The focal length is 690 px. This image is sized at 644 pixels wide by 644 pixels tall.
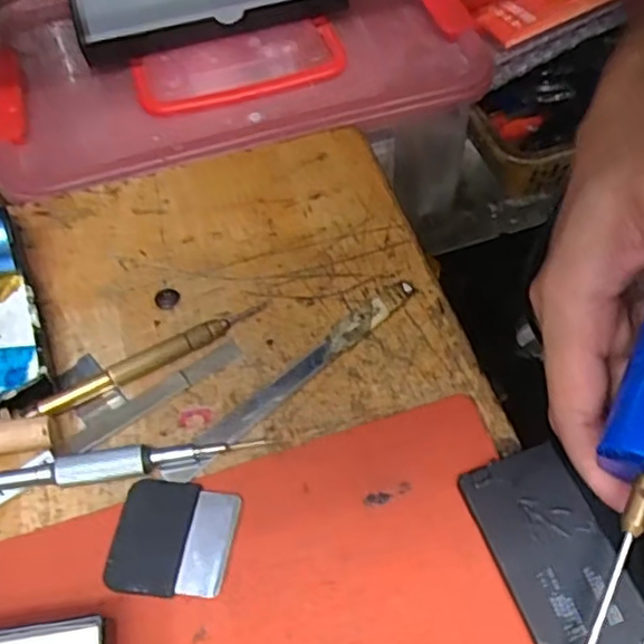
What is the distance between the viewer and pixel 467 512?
242 mm

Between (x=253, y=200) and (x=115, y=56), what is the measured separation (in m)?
0.176

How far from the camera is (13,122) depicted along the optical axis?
0.423 m

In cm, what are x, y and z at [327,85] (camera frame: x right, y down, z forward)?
(0.5, -14.7, 42.8)

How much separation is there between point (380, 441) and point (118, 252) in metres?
0.155

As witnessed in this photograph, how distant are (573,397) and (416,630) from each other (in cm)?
9.4

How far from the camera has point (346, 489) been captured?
0.251 meters

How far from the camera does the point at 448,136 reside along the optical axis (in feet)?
1.528

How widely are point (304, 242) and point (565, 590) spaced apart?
186mm

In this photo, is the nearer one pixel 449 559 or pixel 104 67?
pixel 449 559

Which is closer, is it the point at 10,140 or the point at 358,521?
the point at 358,521

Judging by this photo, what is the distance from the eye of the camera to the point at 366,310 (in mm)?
295

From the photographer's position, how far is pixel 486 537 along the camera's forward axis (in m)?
0.233

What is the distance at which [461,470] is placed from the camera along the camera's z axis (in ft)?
0.823

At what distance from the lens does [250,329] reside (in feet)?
0.983

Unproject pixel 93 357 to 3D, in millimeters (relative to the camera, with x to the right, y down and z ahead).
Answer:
(-95, 15, 296)

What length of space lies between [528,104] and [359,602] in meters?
0.488

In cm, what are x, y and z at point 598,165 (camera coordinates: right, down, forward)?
(9.8, -5.5, 23.5)

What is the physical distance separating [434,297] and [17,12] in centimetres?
36.5

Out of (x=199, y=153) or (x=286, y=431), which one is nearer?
(x=286, y=431)

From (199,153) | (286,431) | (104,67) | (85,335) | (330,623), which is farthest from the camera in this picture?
(104,67)

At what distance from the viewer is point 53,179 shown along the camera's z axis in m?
0.399

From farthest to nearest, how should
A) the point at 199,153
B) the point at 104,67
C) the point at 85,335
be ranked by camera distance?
1. the point at 104,67
2. the point at 199,153
3. the point at 85,335
